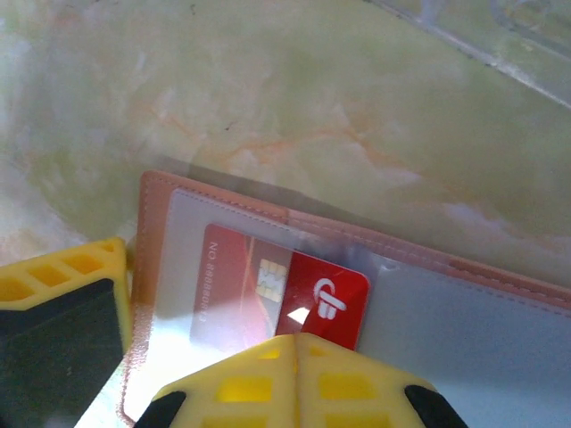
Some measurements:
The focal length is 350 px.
Which one is deeper in the image, the red credit card at [308, 290] or the tan card holder at [157, 185]?
A) the red credit card B) the tan card holder
B)
What is the direct line distance between the red credit card at [308, 290] and pixel [301, 352]?
A) 0.025 metres B) 0.013 metres
A)
What's the distance from my viewpoint to pixel [301, 352]?
A) 0.078 metres B) 0.112 metres
A)
Pixel [26, 37] nearer to the lens than pixel [311, 143]?
A) Yes B) No
B)
checking depth order, pixel [130, 238] or pixel [205, 71] nearer the camera?
A) pixel [205, 71] B) pixel [130, 238]
A)
Pixel [187, 168] is how far from the camera?
A) 0.309 metres B) 0.195 metres C) 0.492 metres D) 0.122 metres
D)
For this image, determine the depth of pixel [274, 160].
A) 0.107 metres B) 0.230 metres C) 0.050 metres
A)
how far away is the tan card holder at [157, 185] from pixel [311, 143]
A) 0.087 metres B) 0.060 metres
B)
